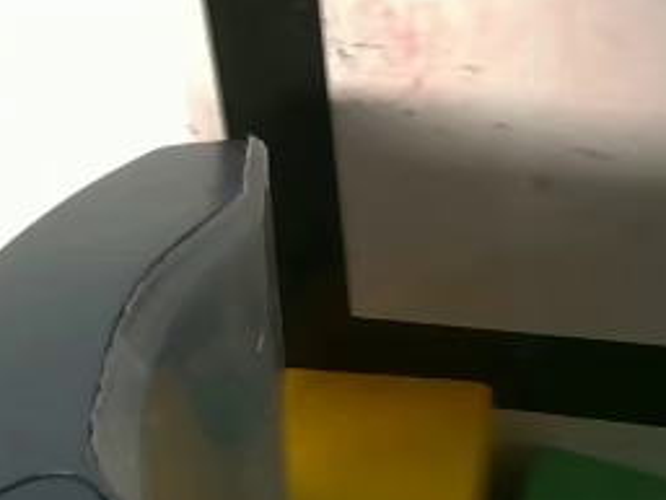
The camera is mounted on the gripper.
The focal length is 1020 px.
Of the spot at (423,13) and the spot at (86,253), the spot at (86,253) is higher.
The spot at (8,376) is 8.0 cm above the table.
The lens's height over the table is 13.2 cm.
